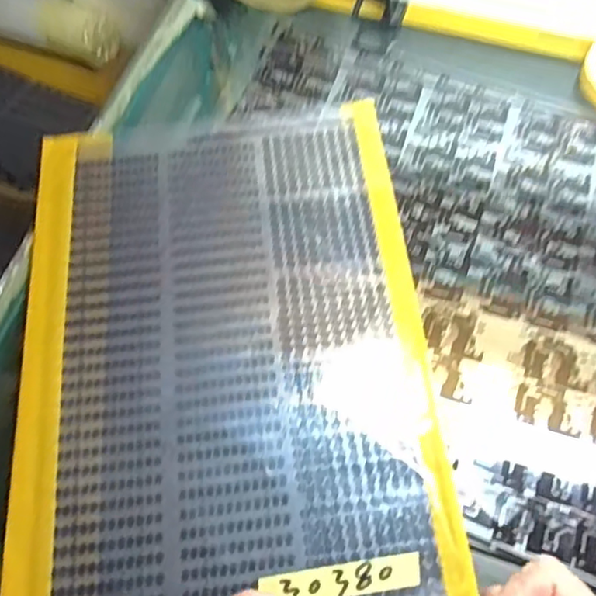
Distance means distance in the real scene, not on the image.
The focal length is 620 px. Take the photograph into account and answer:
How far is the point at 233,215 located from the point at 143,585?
306 millimetres

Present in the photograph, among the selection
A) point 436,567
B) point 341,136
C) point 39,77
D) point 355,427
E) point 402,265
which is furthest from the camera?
point 39,77

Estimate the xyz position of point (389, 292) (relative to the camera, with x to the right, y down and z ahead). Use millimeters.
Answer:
(78, -5, 525)

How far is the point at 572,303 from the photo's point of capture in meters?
0.514

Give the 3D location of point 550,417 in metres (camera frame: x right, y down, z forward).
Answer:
(0.196, 0.092, 0.476)

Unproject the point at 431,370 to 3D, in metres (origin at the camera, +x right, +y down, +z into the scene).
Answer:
(0.107, 0.057, 0.494)

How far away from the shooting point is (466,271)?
1.741 feet

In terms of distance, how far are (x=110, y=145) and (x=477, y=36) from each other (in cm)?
40.5

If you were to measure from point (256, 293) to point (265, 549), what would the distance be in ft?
0.661

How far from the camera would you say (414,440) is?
47.0 centimetres

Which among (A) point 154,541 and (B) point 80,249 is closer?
(A) point 154,541

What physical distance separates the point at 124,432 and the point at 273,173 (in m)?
0.265

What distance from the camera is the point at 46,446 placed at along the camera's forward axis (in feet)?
1.592

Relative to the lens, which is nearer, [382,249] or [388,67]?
[382,249]

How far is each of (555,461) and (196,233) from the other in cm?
35.0

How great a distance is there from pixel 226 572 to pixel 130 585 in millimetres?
68

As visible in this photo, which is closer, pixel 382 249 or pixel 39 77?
pixel 382 249

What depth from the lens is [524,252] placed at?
1.759ft

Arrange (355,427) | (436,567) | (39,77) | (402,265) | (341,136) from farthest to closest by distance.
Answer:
(39,77)
(341,136)
(402,265)
(355,427)
(436,567)

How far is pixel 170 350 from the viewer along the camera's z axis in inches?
20.37

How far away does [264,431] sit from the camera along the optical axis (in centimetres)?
48.4

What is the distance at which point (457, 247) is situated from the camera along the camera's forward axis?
1.778ft

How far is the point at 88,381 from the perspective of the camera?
50.6cm
